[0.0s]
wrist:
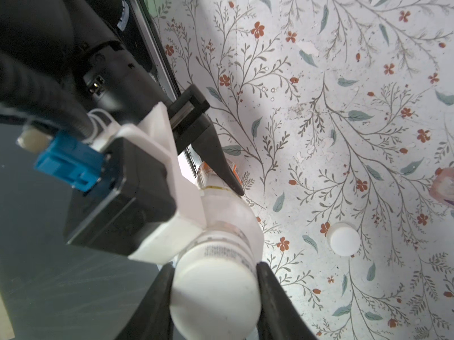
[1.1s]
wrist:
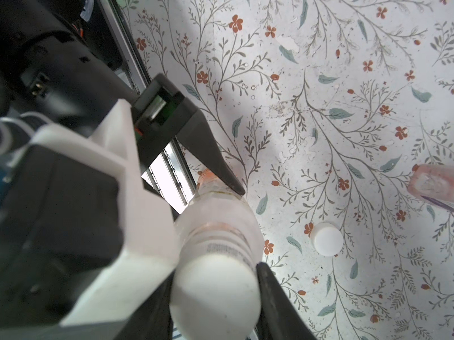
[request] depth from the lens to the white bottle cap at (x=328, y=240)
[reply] 26.6 cm
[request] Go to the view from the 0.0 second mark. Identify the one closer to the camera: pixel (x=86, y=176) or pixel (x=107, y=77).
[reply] pixel (x=86, y=176)
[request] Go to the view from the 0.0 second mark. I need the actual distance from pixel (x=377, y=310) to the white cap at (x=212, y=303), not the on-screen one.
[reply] 33.1 cm
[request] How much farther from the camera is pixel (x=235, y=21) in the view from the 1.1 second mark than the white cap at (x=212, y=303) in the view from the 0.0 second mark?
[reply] 17.1 cm
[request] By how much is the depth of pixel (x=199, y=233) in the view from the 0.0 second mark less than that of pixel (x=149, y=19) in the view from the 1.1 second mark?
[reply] 16.0 cm
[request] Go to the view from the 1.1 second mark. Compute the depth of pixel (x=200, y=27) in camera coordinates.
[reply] 24.8 cm
